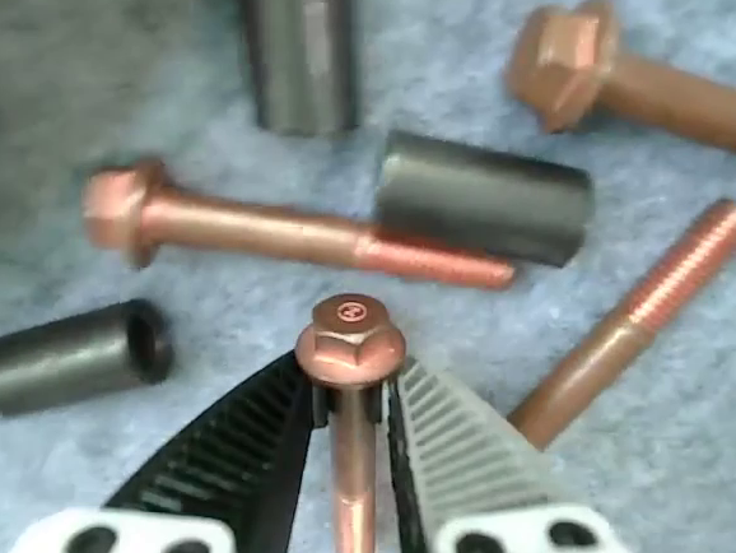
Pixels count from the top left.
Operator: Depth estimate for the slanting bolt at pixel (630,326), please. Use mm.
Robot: Depth: 114 millimetres.
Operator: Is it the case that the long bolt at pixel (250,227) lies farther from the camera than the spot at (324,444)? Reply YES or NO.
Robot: NO
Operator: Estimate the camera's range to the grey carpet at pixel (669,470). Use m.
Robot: The grey carpet at pixel (669,470) sits about 0.139 metres away.
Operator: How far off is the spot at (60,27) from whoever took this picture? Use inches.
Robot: I'd estimate 3.4 inches.
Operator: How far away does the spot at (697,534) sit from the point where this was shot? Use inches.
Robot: It's about 5.9 inches away.
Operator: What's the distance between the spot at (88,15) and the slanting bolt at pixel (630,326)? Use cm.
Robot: Just about 10.9 centimetres.
